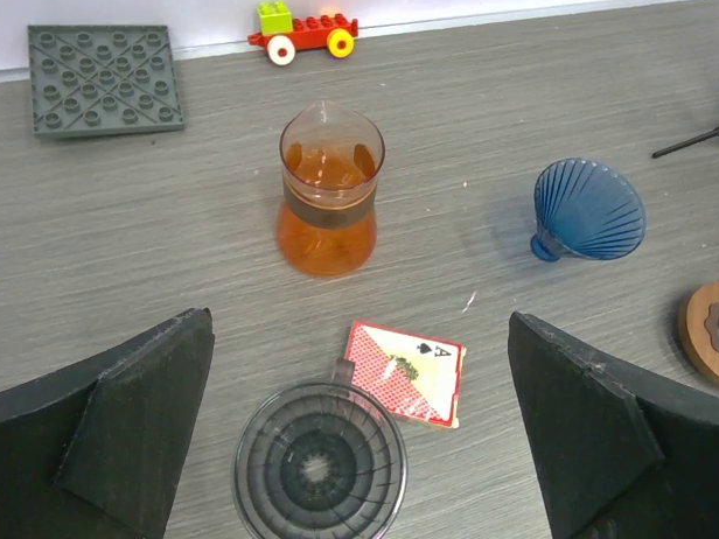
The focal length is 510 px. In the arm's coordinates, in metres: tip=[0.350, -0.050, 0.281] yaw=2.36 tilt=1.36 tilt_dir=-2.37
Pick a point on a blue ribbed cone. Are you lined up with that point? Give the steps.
Blue ribbed cone: at (588, 205)
Where the gripper would land if lowered straight down: (330, 446)
Error right in the image ~ 0.218 m
Error up in the image ~ 0.195 m
Image right, in the arm's axes = (cos(yaw), sin(yaw)) = (cos(2.36), sin(2.36)) = (-0.710, 0.704)
Image up, in the arm's axes = (-sin(yaw), cos(yaw)) = (-0.704, -0.710)
Move = error right * image right + error up * image up = 0.218 * (-0.710, 0.704) + 0.195 * (-0.704, -0.710) = (-0.292, 0.015) m
Goal = tip + move = (0.350, -0.050) + (-0.292, 0.015) = (0.058, -0.035) m
Length of the move = sqrt((-0.292)**2 + 0.015**2) = 0.292 m
Lined up (within 0.02 m)? 0.292 >= 0.02, so no
